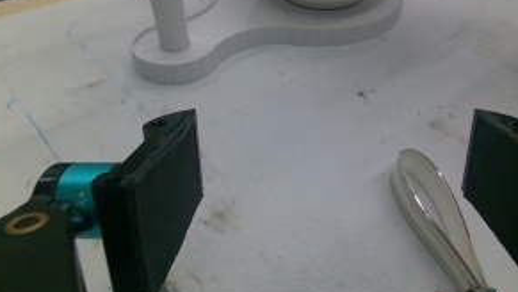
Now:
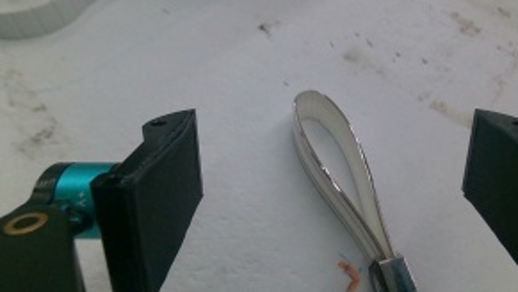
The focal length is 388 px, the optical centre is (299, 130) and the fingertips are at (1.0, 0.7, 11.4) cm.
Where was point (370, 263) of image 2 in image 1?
out of view
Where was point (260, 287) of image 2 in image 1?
out of view
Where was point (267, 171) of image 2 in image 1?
[372, 210]
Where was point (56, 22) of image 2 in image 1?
[198, 74]
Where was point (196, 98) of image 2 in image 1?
[310, 146]
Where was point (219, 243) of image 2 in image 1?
[337, 263]
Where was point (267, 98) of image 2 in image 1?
[369, 152]
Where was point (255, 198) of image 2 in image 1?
[364, 231]
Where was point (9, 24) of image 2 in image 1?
[166, 72]
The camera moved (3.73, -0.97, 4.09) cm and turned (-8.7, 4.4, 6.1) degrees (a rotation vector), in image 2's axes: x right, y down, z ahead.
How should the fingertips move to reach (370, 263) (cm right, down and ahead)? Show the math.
Same point in image 1: out of view, so can't triangulate
Depth by eye ≈ 13.4 cm
Right of the camera = (x - centre x) * depth / focal length = (370 - 299) * 13.4 / 388 = 2.5 cm
Down from the camera = (y - centre y) * depth / focal length = (263 - 130) * 13.4 / 388 = 4.6 cm
Offset = (right, down, depth) - fingertips = (2.5, 4.6, 13.4) - (1.0, 0.7, 11.4) = (1.5, 3.9, 2.0) cm
Would closing now pinch that exact spot? no
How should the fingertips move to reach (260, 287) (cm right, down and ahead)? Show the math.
Same point in image 1: out of view, so can't triangulate
Depth by eye ≈ 13.2 cm
Right of the camera = (x - centre x) * depth / focal length = (260 - 299) * 13.2 / 388 = -1.3 cm
Down from the camera = (y - centre y) * depth / focal length = (287 - 130) * 13.2 / 388 = 5.3 cm
Offset = (right, down, depth) - fingertips = (-1.3, 5.3, 13.2) - (1.0, 0.7, 11.4) = (-2.3, 4.6, 1.8) cm
Would closing now pinch that exact spot? no
